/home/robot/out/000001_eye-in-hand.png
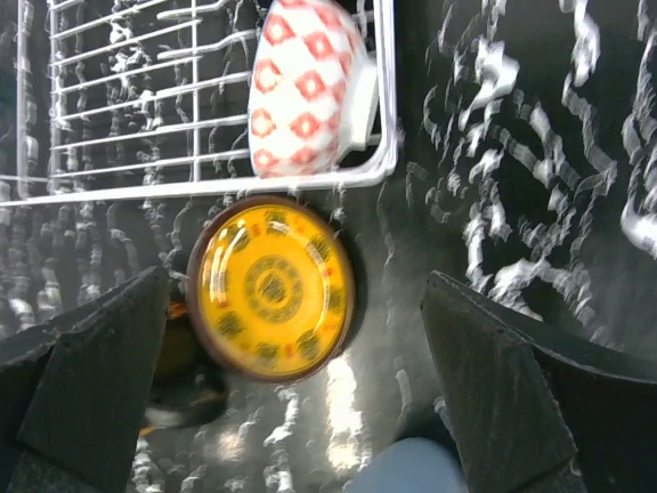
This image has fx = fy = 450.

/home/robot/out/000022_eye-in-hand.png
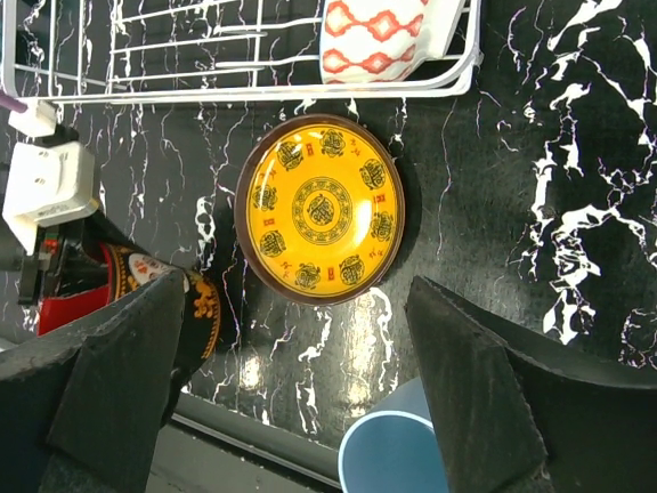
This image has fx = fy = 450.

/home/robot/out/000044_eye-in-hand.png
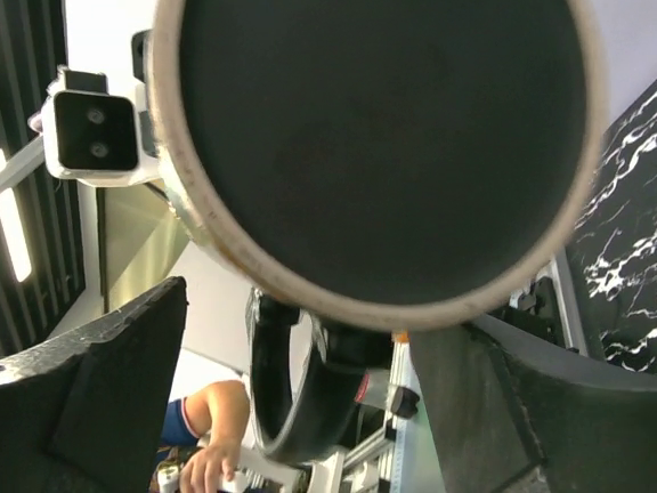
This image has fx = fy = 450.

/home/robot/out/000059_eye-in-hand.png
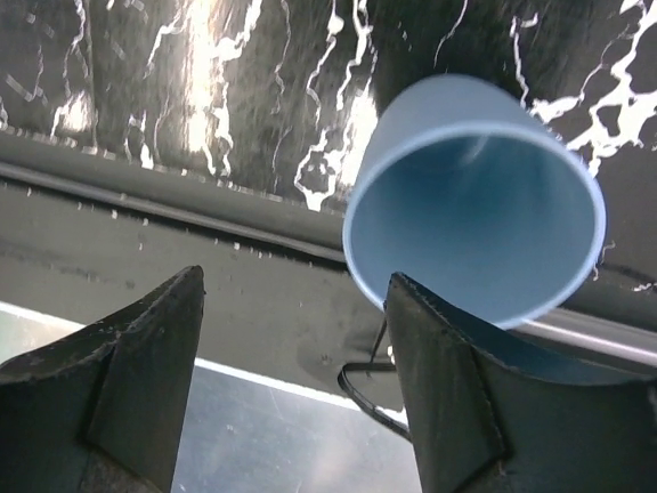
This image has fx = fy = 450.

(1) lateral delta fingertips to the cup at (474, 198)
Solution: Right 84 millimeters
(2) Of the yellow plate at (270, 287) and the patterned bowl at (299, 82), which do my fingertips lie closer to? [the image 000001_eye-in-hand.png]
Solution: The patterned bowl
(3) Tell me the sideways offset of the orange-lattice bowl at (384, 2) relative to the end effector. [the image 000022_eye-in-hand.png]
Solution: Right 43 millimeters
